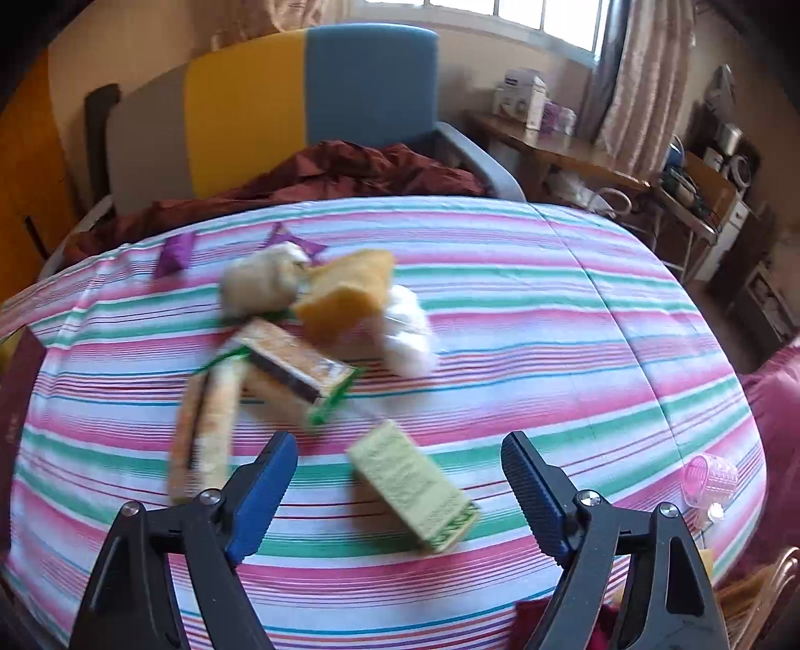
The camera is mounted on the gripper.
Trading the positions of the yellow sponge and the purple snack packet @ (176, 251), which of them, the purple snack packet @ (176, 251) or the yellow sponge, moves to the left?
the yellow sponge
Suppose I flip the picture like a mirror. Where does the purple snack packet @ (176, 251) land relative to the yellow sponge: left or right?
right
